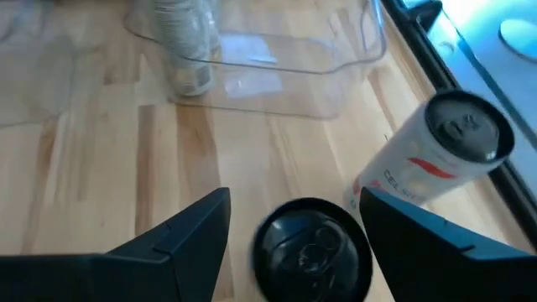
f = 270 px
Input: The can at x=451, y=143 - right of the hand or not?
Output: yes
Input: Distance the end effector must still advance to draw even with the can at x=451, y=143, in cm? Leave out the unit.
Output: 6
